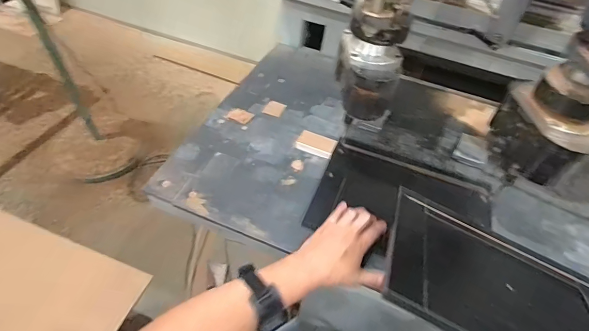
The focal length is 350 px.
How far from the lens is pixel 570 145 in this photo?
1.394 feet

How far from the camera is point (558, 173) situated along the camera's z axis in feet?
1.481

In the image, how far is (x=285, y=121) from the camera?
0.699 meters

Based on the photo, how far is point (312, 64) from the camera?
88.1 cm

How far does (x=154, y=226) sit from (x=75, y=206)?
341 millimetres

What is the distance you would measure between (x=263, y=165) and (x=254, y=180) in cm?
3.9

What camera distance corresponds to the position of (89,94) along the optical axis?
5.839 feet

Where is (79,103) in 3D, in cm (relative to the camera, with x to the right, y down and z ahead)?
(-109.2, -31.4, 175.9)

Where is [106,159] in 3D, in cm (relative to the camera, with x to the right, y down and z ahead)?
(-81.6, -2.8, 150.2)

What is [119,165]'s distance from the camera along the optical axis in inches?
58.93

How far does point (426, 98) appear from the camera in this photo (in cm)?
79.5

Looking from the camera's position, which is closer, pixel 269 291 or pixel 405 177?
pixel 269 291

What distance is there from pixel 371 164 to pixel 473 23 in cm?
35.8

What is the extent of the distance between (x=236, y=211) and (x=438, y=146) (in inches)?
16.37

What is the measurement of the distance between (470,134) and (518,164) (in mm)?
227

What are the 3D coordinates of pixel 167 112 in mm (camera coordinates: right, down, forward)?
(-640, -269, 1737)

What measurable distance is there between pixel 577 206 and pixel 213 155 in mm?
663

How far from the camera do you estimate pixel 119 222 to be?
131.9 cm

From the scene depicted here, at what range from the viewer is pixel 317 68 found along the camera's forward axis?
0.883 meters

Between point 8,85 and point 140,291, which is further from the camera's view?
point 8,85

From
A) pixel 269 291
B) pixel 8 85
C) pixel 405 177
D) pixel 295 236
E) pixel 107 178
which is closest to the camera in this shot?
pixel 269 291

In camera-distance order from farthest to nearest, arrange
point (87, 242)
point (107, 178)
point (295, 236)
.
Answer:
point (107, 178)
point (87, 242)
point (295, 236)

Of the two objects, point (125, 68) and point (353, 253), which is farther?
point (125, 68)
